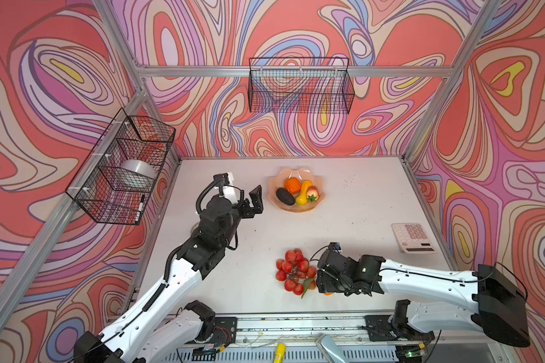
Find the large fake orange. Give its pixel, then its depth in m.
(293, 184), 1.051 m
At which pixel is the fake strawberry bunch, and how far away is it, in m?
(297, 274), 0.828 m
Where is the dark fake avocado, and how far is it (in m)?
(287, 197), 1.030 m
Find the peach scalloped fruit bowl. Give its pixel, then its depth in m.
(274, 182), 1.094 m
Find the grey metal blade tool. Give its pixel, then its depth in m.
(325, 342), 0.683 m
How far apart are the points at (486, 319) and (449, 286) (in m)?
0.068
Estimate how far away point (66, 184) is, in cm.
58.9
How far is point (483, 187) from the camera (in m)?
0.794
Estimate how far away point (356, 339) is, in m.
0.743
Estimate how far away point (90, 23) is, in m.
0.723
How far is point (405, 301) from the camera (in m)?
0.672
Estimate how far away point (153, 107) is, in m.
1.022
